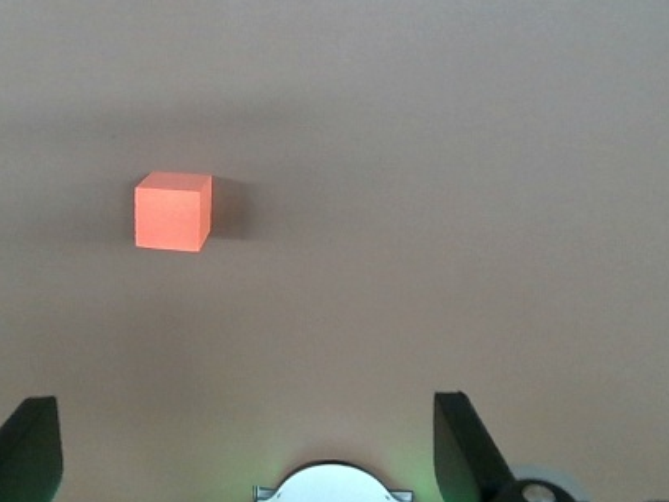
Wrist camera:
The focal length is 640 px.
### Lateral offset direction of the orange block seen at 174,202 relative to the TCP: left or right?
left

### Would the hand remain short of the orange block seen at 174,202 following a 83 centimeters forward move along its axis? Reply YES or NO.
NO.

